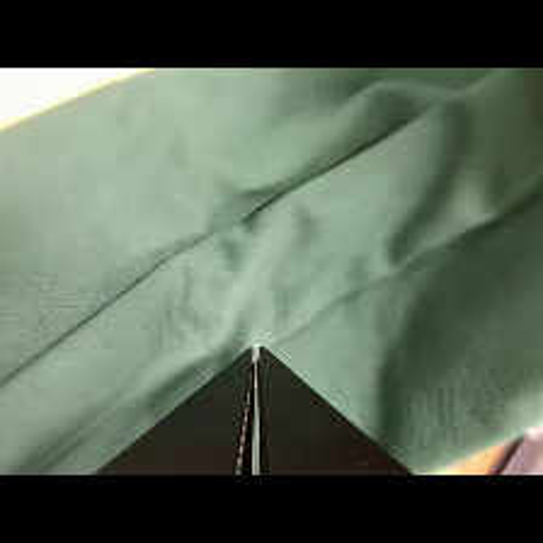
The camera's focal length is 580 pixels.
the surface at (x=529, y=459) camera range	13.6 in
